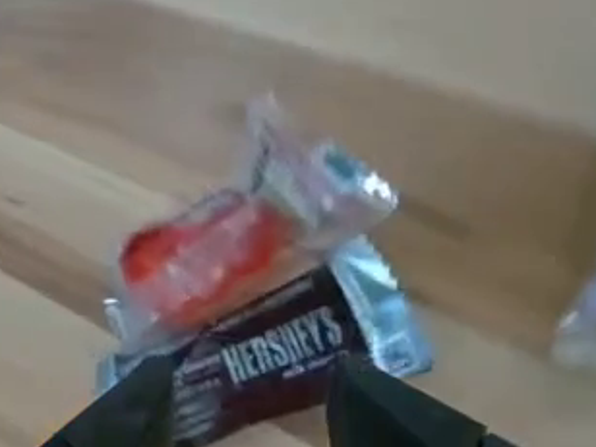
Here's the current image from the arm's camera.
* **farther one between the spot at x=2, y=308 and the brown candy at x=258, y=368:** The spot at x=2, y=308
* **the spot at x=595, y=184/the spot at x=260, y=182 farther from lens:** The spot at x=260, y=182
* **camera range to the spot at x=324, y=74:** 0.143 meters
